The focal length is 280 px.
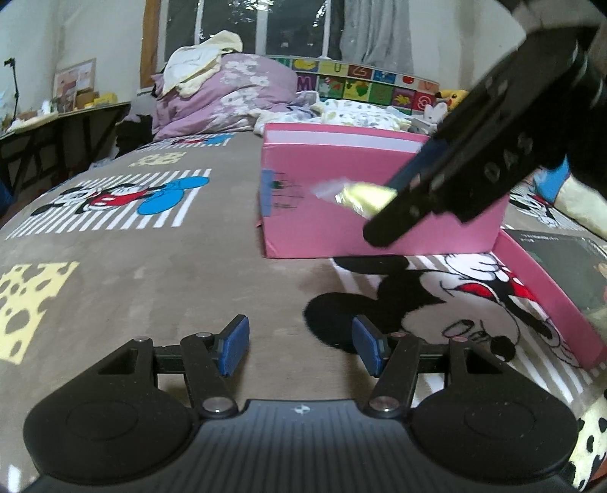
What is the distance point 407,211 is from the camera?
0.117 m

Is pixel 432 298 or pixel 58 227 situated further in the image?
pixel 58 227

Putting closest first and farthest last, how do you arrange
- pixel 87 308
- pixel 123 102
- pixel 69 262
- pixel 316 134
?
pixel 87 308, pixel 69 262, pixel 316 134, pixel 123 102

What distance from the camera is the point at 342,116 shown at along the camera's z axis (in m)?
0.930

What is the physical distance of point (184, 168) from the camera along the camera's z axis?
1.884 feet

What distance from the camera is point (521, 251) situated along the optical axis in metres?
0.255

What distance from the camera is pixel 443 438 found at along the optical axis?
0.044m

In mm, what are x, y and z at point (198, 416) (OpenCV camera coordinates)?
(-24, 39, 56)

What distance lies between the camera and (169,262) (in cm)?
25.1

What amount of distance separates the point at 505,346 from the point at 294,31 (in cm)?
190.0

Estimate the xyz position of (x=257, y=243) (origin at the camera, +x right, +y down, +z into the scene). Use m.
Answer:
(-0.045, -0.010, 0.293)

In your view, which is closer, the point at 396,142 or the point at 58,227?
the point at 58,227

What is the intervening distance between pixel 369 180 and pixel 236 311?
6.17 inches

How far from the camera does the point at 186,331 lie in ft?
0.590

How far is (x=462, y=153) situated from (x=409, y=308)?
0.517 feet

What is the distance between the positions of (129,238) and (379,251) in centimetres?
27.9

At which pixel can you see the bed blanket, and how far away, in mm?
(152, 273), 234 mm

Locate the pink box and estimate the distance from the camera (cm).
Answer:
[329,224], 26.0 cm

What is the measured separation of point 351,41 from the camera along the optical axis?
4.596ft
